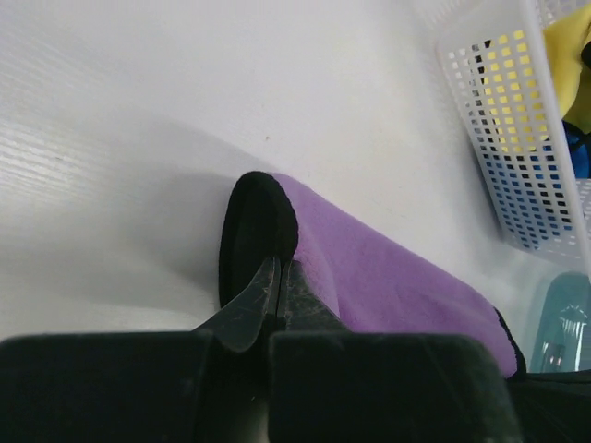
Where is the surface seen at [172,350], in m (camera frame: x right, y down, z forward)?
(-0.011, 0.011, 0.033)

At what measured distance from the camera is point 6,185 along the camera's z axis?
0.576ft

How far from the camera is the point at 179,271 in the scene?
8.89 inches

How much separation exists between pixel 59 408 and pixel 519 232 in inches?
18.96

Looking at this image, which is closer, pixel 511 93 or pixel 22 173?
pixel 22 173

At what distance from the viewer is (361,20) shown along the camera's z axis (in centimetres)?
30.6

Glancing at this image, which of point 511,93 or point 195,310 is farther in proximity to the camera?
point 511,93

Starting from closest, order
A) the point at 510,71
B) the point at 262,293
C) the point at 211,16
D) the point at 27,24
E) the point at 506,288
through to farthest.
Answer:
the point at 262,293, the point at 27,24, the point at 211,16, the point at 510,71, the point at 506,288

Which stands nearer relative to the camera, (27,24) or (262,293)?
(262,293)

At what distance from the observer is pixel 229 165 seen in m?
0.242

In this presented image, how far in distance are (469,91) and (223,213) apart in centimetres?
28.3

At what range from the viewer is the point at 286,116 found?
267mm

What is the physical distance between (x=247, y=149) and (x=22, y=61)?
0.127 metres

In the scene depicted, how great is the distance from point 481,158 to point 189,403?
437 millimetres

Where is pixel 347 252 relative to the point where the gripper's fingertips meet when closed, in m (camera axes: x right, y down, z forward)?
(0.039, 0.001, 0.092)

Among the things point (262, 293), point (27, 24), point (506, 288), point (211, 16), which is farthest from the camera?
point (506, 288)

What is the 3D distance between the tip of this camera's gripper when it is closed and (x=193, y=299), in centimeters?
10.7

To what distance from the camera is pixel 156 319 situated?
0.717 ft

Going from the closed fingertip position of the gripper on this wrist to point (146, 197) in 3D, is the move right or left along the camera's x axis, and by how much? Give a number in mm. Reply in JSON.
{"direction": "left", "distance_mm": 84}

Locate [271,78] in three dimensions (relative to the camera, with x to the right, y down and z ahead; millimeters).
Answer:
(-19, -106, 258)

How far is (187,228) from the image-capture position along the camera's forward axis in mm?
228

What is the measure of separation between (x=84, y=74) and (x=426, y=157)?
29.8 cm

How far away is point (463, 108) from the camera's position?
0.382 meters

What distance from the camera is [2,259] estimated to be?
17.6 centimetres

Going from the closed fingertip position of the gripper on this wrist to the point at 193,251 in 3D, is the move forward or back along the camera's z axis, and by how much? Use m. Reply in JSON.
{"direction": "forward", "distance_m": 0.081}

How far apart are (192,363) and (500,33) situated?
36.1cm

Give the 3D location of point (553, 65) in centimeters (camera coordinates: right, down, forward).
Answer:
(29.9, -18.9, 41.8)
